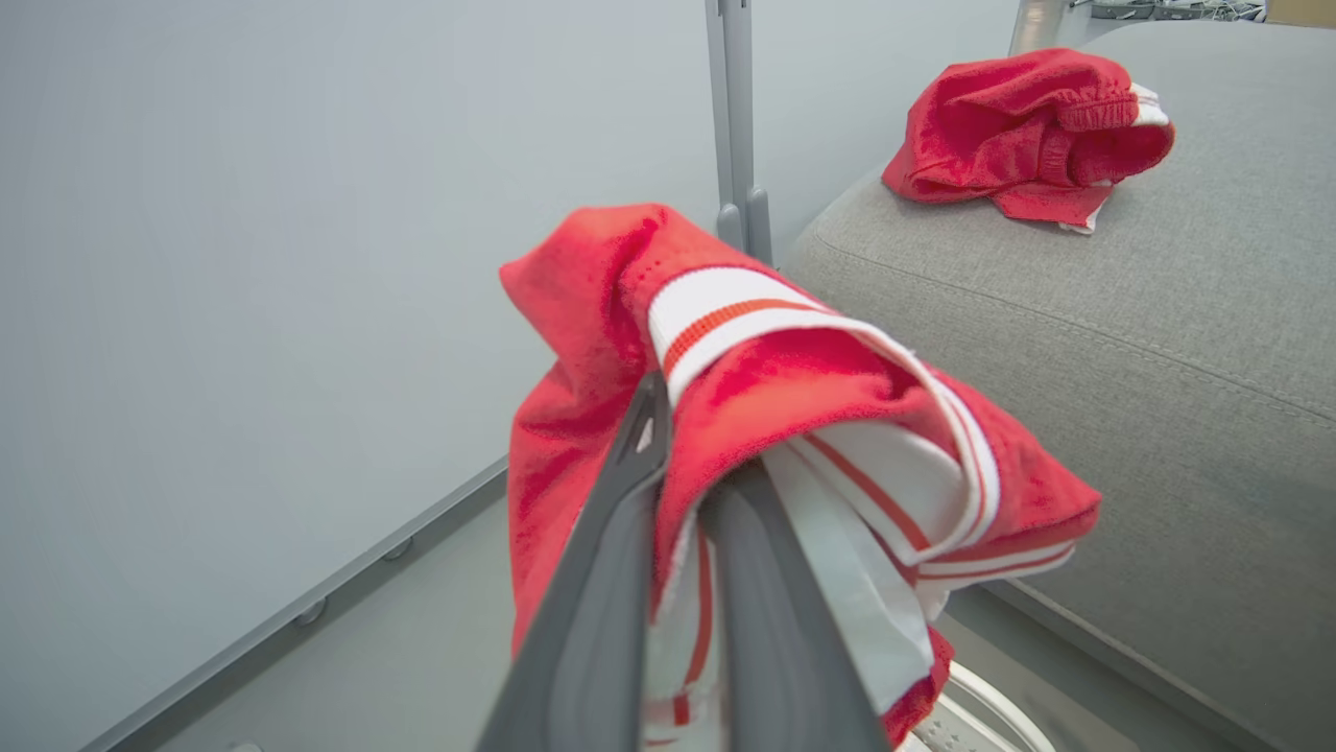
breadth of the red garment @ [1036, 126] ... 11.0 centimeters
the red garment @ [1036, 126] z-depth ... 33.4 centimeters
